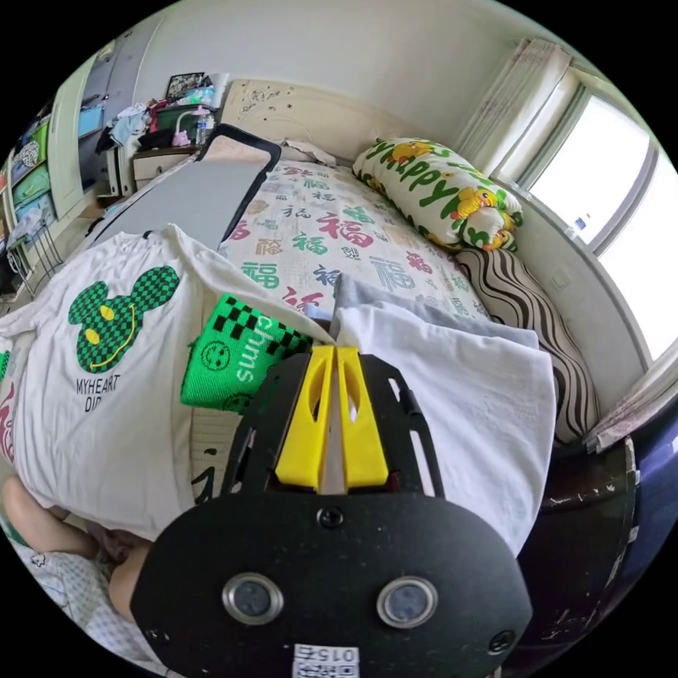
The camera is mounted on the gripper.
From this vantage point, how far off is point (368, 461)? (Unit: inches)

2.4 inches

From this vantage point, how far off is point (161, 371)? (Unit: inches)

10.0 inches

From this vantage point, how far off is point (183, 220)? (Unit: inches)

18.6 inches

